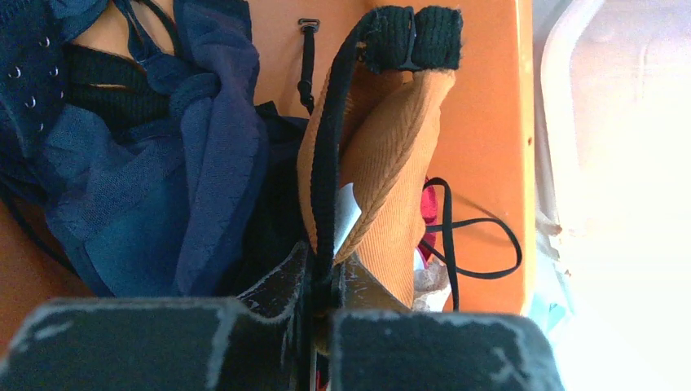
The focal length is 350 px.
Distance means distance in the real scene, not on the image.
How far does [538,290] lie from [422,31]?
1.638 feet

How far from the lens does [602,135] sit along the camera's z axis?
226 millimetres

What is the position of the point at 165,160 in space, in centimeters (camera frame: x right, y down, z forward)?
(-7.4, -1.6, 14.5)

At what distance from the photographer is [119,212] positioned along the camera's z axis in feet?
0.442

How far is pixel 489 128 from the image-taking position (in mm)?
233

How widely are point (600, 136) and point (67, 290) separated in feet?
1.017

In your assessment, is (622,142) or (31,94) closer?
(31,94)

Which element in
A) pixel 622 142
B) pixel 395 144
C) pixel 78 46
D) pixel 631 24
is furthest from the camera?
pixel 622 142

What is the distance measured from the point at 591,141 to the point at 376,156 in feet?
0.650

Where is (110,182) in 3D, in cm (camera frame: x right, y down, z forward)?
(-9.0, -0.6, 13.4)

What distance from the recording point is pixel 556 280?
1.334ft

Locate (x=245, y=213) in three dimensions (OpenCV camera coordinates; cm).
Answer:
(-3.5, 0.6, 12.4)

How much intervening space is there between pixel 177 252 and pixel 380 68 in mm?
112

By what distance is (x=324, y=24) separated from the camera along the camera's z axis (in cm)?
22.8

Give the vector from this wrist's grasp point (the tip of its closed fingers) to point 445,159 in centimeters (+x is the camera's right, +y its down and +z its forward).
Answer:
(8.4, -4.7, 12.1)

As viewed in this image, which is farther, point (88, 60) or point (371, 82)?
point (88, 60)

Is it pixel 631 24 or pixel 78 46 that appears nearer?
pixel 78 46

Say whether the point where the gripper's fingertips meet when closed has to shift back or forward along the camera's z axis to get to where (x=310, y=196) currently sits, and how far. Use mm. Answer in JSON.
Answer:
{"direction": "back", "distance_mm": 37}

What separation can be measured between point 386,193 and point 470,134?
6.26 inches

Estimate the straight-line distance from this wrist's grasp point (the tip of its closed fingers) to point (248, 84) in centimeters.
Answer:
8.1

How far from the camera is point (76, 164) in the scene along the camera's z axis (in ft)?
0.472

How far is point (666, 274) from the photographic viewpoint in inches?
11.49

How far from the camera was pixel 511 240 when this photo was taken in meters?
0.276

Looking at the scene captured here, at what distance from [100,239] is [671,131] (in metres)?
0.292

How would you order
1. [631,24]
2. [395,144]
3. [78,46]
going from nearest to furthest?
[395,144], [78,46], [631,24]

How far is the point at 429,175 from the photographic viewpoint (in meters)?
0.289

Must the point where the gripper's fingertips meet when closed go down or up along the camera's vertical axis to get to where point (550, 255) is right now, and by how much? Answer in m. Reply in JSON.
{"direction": "down", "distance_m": 0.042}
